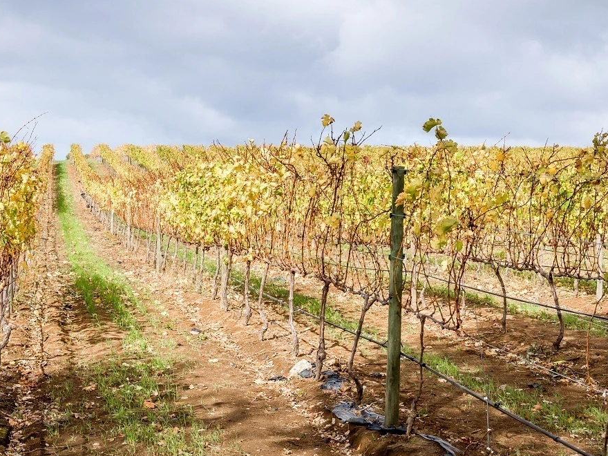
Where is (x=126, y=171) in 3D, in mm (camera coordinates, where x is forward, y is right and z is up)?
(33610, -10548, 3341)

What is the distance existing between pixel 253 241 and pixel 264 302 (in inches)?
82.7

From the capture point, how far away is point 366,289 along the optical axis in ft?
24.2

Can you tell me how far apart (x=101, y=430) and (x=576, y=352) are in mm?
6841

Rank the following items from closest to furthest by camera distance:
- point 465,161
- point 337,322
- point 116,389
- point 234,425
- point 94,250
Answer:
1. point 234,425
2. point 116,389
3. point 337,322
4. point 465,161
5. point 94,250

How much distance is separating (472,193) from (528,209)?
6.93 ft

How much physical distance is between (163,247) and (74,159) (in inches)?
1789

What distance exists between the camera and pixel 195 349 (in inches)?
350

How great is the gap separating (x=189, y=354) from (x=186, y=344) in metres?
0.60

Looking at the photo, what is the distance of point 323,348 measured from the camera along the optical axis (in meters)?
6.80

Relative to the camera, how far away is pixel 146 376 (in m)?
7.39

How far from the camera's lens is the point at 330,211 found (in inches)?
297

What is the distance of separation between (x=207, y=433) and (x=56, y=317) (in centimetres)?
676

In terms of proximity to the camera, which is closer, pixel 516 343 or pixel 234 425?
pixel 234 425

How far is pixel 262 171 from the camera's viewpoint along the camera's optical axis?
8.54m

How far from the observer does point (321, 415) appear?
19.7 ft

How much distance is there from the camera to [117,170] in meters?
41.2

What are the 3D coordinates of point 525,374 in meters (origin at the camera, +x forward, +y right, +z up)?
(7.57, 3.02, -2.00)

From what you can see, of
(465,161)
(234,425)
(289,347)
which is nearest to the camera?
(234,425)

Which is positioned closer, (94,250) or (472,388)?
(472,388)

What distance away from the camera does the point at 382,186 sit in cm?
1344

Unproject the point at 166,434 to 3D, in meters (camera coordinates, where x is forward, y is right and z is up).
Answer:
(5.46, -1.33, -2.00)

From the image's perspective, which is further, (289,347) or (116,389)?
(289,347)
